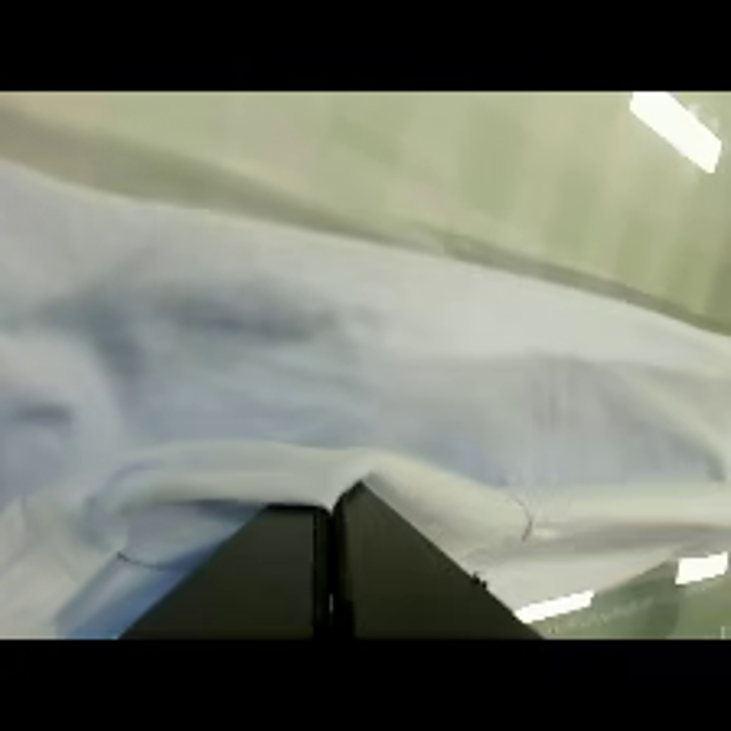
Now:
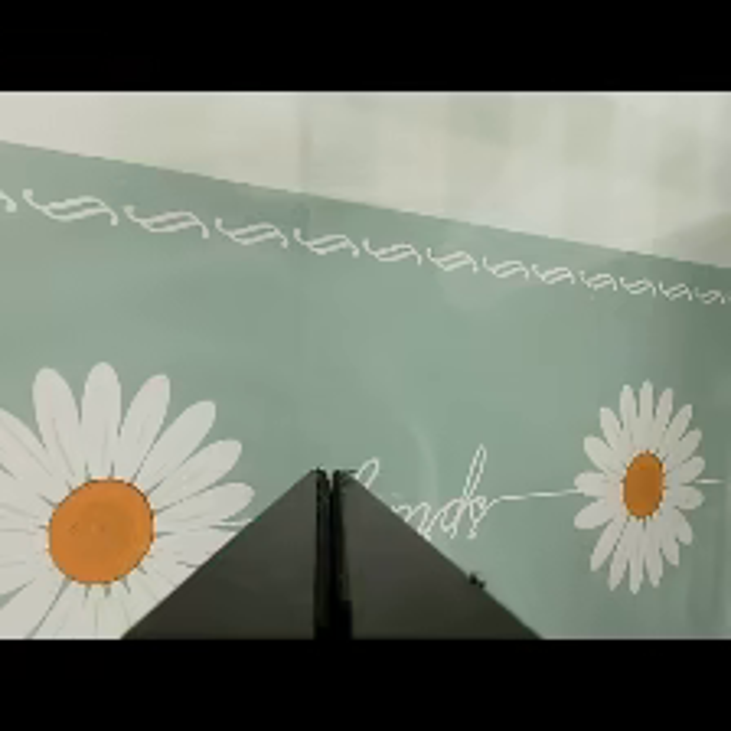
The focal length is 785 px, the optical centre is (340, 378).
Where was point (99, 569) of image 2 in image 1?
out of view
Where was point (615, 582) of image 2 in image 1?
out of view
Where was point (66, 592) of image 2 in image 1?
out of view
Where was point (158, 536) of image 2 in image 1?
out of view
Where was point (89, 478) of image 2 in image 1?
out of view
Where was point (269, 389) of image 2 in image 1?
out of view
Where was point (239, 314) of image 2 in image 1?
out of view
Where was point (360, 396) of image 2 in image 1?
out of view
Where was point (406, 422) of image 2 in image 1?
out of view
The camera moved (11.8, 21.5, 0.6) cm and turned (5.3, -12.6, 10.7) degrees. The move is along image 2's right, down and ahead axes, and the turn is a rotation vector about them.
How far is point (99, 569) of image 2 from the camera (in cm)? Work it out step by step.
Same point in image 1: out of view, so can't triangulate
Estimated depth ≈ 27.6 cm
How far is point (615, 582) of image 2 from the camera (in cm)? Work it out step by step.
Same point in image 1: out of view, so can't triangulate
Estimated depth ≈ 43.5 cm
